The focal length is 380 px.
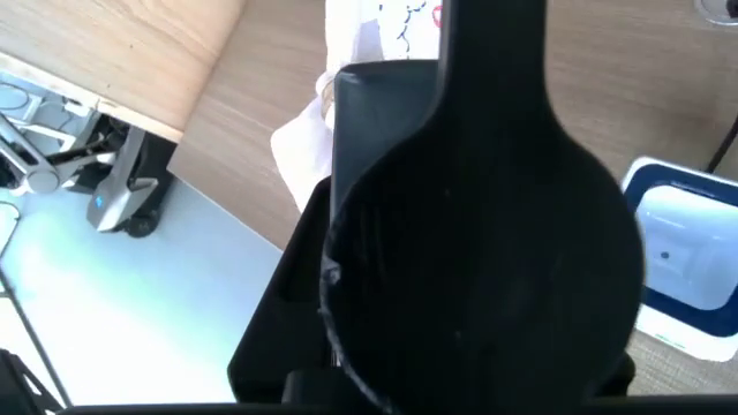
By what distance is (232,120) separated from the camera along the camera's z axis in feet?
1.88

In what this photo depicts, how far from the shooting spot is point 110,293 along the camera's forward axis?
1718 millimetres

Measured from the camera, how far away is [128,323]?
5.280 ft

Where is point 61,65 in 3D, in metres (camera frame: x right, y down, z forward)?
(-0.383, -0.176, 0.467)

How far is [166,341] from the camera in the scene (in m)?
1.48

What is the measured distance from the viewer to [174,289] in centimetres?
153.4

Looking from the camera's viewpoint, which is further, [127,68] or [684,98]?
[127,68]

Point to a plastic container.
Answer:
[684,248]

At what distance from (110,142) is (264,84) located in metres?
1.42

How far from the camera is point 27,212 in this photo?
2326 millimetres

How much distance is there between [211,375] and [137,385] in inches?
15.89

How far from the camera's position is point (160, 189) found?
161.3 centimetres

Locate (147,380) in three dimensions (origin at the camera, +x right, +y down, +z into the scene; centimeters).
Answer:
(-87.0, 68.7, 147.1)

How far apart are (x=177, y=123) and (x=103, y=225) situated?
1166 millimetres

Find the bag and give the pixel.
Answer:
[375,35]

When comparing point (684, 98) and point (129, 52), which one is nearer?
point (684, 98)

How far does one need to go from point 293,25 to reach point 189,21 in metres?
0.15

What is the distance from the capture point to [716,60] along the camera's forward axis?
304 mm

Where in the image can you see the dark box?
[381, 127]

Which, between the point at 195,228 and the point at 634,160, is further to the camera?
the point at 195,228
